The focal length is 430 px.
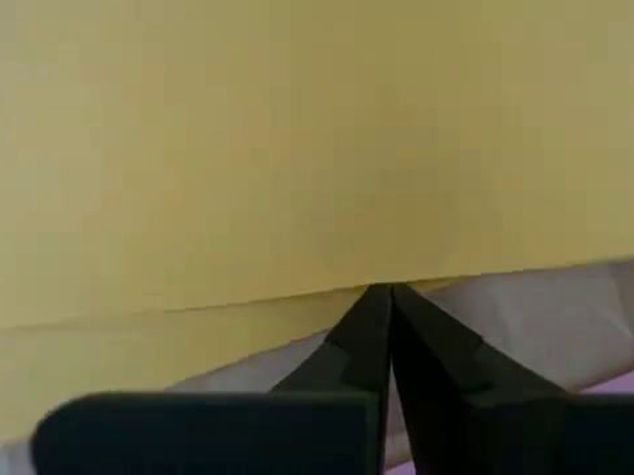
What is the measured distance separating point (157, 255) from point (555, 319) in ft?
0.34

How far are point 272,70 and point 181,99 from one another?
1.05 inches

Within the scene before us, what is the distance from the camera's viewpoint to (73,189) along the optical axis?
123 mm

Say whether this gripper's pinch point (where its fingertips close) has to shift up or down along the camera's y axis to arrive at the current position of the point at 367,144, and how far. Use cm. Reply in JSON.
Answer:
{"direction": "up", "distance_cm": 4.3}

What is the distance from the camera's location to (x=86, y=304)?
11.8 cm

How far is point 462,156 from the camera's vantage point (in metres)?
0.11

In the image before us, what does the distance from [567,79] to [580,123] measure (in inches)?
0.48

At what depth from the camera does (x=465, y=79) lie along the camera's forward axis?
0.366 feet

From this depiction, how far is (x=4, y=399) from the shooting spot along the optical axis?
11.7 cm

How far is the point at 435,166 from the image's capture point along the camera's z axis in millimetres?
110

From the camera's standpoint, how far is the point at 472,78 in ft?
0.37

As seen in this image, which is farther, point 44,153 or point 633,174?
point 44,153

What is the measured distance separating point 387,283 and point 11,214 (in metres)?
0.10

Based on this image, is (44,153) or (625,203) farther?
(44,153)

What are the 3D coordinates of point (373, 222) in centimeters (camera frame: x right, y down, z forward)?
(1.5, -0.4, 11.0)

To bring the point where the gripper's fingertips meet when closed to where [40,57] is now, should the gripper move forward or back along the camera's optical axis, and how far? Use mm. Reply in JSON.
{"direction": "forward", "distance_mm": 21}

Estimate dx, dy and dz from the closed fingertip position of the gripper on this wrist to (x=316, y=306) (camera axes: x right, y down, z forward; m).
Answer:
(-0.019, -0.001, 0.003)

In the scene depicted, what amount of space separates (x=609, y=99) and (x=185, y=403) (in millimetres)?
123

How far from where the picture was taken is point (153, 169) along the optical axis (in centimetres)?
12.1

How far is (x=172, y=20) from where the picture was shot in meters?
0.12

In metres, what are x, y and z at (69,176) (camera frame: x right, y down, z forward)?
(-0.068, -0.017, 0.124)

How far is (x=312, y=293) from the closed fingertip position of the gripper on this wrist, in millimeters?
21

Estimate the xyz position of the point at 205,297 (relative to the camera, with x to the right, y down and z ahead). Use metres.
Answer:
(-0.029, 0.016, 0.114)

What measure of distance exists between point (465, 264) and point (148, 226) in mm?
84
